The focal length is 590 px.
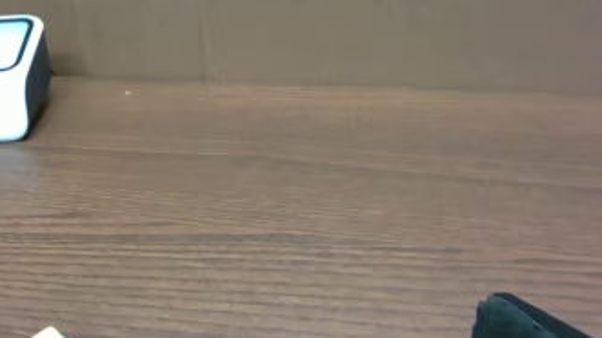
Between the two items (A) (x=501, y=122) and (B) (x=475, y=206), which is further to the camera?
(A) (x=501, y=122)

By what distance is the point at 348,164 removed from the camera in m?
0.50

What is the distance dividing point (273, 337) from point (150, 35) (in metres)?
0.40

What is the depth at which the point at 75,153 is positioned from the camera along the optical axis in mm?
502

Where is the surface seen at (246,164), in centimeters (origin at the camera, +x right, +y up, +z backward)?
(-4.7, 0.4, -49.3)

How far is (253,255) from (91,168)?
0.18 metres

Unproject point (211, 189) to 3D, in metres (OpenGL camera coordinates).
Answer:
(-0.070, -0.016, -0.460)

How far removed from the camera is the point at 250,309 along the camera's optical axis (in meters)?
0.36

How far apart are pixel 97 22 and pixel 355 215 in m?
0.38

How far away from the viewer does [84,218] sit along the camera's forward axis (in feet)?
1.39

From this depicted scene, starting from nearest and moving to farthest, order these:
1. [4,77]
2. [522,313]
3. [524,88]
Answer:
1. [522,313]
2. [4,77]
3. [524,88]

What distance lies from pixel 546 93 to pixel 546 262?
268mm

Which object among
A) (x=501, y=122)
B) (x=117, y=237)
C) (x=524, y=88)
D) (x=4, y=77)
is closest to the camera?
(x=117, y=237)

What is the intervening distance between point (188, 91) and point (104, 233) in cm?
24.7

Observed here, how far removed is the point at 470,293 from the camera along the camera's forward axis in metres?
0.38

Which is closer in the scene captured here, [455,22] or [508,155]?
[508,155]

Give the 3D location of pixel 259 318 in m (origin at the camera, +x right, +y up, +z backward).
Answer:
(-0.026, -0.086, -0.351)

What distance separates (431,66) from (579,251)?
25.8 centimetres

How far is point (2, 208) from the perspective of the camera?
17.00 inches

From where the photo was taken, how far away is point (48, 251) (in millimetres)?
391

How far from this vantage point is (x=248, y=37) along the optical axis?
2.023 ft

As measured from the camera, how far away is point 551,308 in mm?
370

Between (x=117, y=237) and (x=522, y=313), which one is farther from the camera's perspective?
(x=117, y=237)
